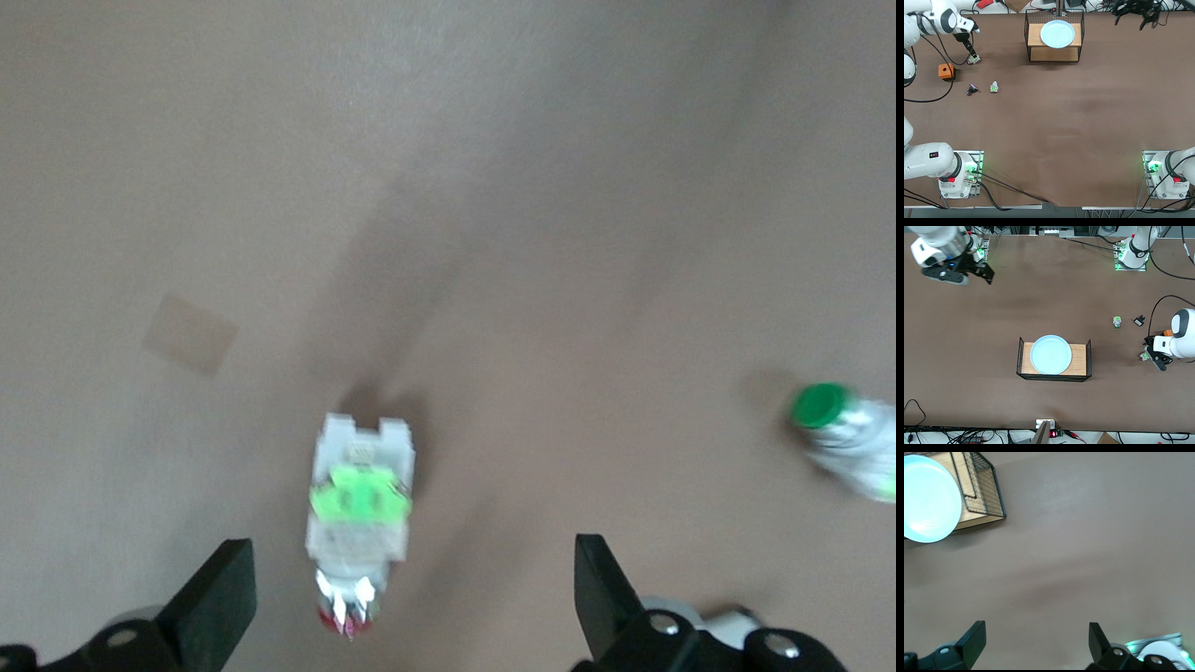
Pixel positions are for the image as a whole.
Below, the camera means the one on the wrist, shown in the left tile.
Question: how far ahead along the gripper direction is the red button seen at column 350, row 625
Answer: 3.9 centimeters.

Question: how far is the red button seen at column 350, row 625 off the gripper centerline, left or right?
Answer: Left by 2.9 centimeters.

